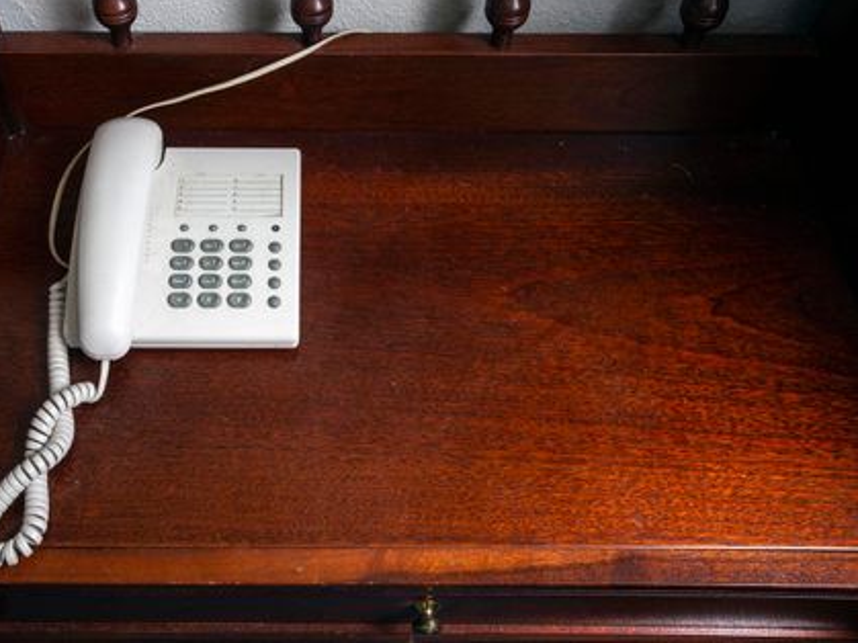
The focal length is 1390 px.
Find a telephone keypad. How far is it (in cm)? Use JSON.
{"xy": [218, 277], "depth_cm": 113.4}
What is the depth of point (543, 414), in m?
1.093
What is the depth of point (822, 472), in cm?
106.2
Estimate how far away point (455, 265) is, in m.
1.186
